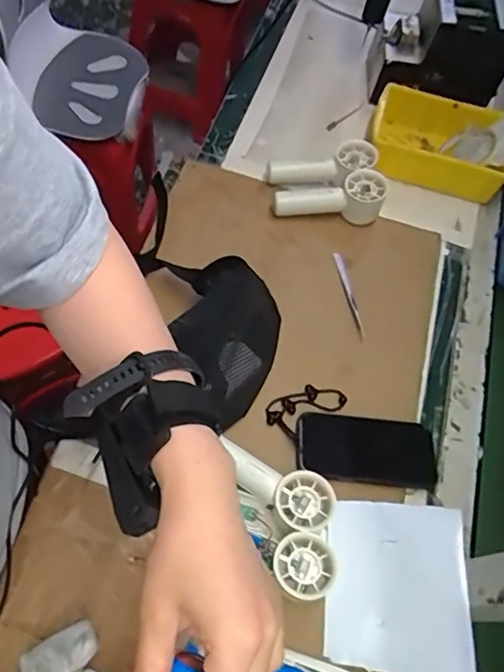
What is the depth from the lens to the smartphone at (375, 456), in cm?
60.4
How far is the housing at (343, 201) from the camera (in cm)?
74.8
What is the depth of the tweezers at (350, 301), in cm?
70.5
